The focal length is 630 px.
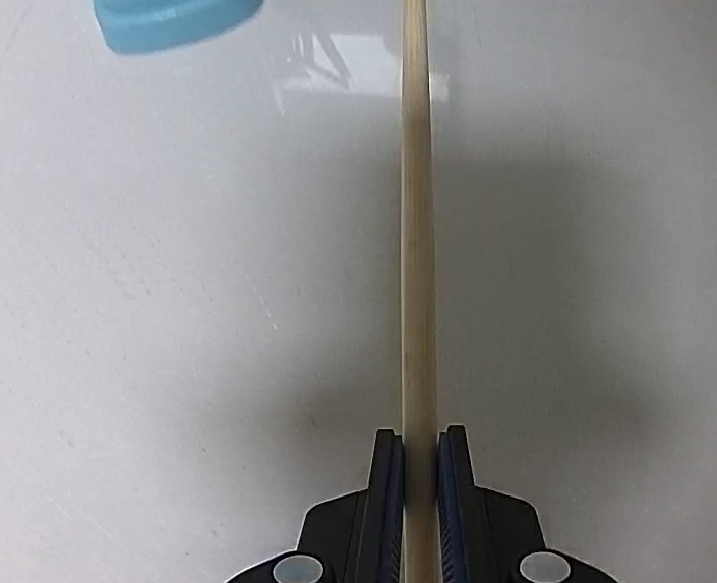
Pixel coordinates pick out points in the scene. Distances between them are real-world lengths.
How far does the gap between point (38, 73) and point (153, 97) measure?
0.224ft

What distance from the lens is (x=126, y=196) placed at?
0.787 ft

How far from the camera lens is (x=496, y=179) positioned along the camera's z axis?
242 millimetres

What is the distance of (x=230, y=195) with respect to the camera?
240 millimetres

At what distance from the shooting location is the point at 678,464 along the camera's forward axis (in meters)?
0.207

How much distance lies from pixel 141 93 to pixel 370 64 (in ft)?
0.333

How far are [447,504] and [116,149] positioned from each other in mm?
212

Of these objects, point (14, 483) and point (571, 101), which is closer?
point (14, 483)

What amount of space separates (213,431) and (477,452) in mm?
93

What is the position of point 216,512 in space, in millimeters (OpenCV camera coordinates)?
(-50, 76, 204)

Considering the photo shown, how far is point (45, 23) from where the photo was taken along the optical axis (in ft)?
0.887

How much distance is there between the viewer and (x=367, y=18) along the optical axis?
10.53 inches

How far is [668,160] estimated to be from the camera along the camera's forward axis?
0.810 feet

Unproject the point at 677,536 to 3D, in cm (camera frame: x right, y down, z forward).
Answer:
(11.8, 9.2, 19.9)

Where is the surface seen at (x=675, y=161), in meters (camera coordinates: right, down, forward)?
(0.139, -0.059, 0.247)

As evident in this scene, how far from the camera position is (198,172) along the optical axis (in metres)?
0.243

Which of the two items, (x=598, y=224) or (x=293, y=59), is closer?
(x=598, y=224)

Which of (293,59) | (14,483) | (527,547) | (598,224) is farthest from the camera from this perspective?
(293,59)

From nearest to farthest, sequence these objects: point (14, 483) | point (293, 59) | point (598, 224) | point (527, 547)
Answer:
1. point (527, 547)
2. point (14, 483)
3. point (598, 224)
4. point (293, 59)

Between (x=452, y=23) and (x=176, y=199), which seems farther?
(x=452, y=23)

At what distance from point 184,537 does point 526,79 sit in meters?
0.231

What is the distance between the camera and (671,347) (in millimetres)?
221

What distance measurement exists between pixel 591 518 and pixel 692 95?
0.658 ft
